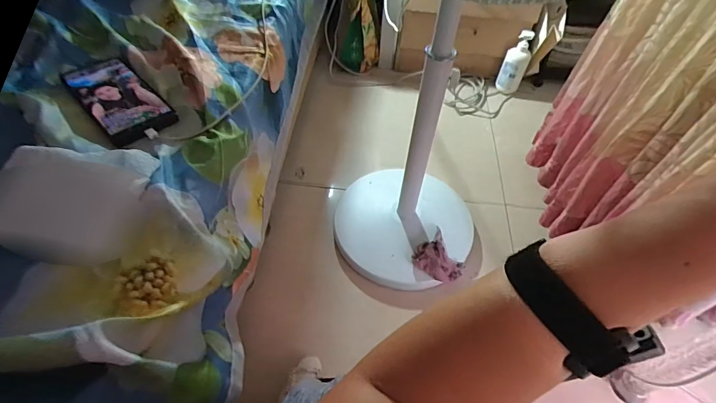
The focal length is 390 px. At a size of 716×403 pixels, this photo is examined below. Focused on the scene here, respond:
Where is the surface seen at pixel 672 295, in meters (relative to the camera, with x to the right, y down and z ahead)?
(0.147, 0.044, 0.184)

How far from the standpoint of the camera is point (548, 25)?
1175mm

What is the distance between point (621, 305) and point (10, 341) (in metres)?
0.370

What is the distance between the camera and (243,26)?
624 millimetres

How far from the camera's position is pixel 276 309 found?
793 millimetres

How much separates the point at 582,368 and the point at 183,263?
323 millimetres

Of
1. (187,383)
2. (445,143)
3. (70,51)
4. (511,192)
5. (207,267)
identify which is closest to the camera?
(187,383)

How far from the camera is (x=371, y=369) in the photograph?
23.9 cm

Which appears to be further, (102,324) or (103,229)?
(103,229)

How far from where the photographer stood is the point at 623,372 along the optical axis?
670mm

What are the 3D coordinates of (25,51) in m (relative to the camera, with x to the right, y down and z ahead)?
(-0.455, -0.206, 0.538)

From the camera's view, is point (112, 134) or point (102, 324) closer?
point (102, 324)

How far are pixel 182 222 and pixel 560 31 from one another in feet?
4.020

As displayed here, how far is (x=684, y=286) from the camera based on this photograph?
180mm

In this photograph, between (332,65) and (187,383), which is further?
(332,65)

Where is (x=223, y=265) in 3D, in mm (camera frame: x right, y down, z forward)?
(-137, 66, 402)

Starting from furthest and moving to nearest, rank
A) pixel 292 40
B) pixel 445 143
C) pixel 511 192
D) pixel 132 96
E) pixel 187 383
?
pixel 445 143
pixel 511 192
pixel 292 40
pixel 132 96
pixel 187 383

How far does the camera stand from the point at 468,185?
104.6 cm

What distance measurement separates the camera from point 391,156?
1.441 meters

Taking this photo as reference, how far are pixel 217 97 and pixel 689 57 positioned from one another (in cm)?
65.3

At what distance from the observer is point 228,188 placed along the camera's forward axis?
0.462 m

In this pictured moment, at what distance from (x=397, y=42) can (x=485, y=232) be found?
734 mm

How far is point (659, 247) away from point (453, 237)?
2.346 ft
